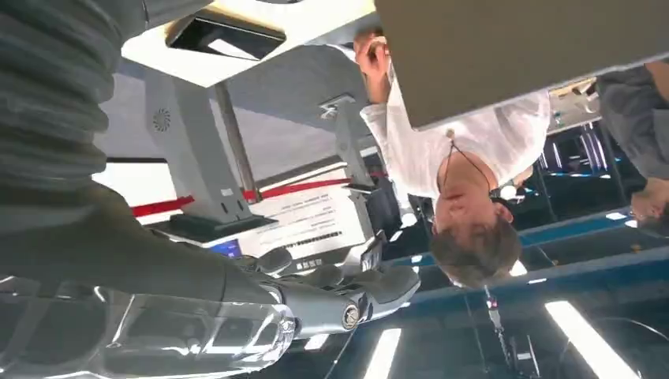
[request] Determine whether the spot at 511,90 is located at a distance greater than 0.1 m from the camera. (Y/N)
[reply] Y
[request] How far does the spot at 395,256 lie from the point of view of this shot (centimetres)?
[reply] Around 770.3 cm
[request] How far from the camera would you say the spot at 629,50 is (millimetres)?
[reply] Around 207 mm
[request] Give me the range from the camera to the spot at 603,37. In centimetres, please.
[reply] Around 21.3 cm
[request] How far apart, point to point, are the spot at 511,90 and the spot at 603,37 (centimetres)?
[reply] Around 5.9 cm
